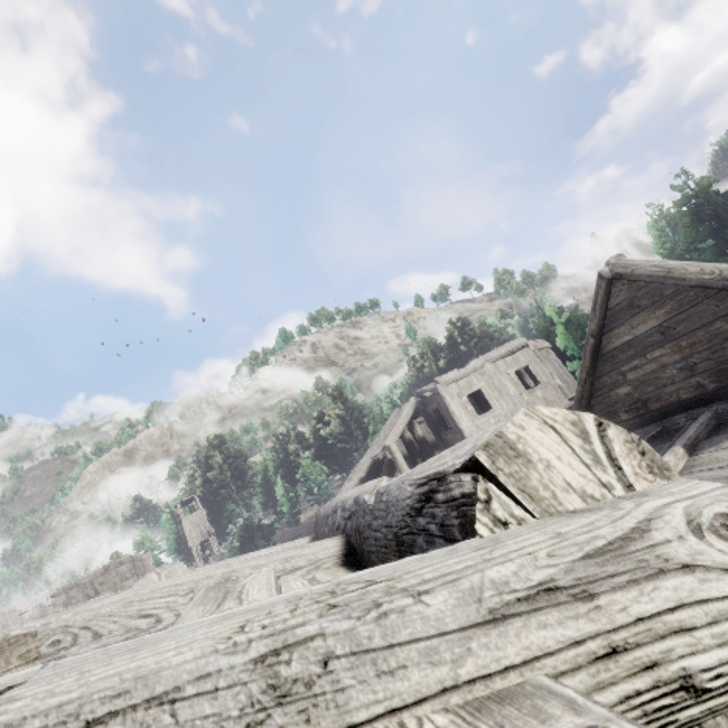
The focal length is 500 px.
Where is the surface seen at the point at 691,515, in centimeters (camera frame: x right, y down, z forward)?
(66, 30, 108)

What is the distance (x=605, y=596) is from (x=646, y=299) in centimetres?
986

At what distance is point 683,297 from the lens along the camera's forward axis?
28.9 ft

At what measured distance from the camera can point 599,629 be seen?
92 cm

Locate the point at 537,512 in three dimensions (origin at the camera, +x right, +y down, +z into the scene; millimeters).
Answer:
(386, 332, 1173)

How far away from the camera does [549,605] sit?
0.94 metres

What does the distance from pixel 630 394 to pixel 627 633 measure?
11.1 metres

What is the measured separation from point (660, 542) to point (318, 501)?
75.4m

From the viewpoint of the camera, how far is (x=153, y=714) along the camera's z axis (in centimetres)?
78

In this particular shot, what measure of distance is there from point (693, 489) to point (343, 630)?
2.77 ft

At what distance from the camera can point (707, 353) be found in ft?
29.2

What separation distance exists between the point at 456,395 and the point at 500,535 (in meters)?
19.2

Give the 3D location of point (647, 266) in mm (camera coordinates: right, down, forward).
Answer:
(5034, -1758, 9161)

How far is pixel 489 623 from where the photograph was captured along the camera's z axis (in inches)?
35.8

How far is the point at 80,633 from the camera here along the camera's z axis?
259cm

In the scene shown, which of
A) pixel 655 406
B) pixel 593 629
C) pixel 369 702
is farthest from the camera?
pixel 655 406

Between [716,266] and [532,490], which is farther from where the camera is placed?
[716,266]

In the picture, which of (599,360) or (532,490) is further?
(599,360)

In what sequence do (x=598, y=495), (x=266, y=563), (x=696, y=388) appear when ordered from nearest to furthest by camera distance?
1. (x=598, y=495)
2. (x=266, y=563)
3. (x=696, y=388)

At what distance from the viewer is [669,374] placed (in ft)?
32.0

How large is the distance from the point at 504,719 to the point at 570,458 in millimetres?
629

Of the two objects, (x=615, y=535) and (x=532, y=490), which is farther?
(x=532, y=490)

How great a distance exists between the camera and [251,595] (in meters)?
2.26
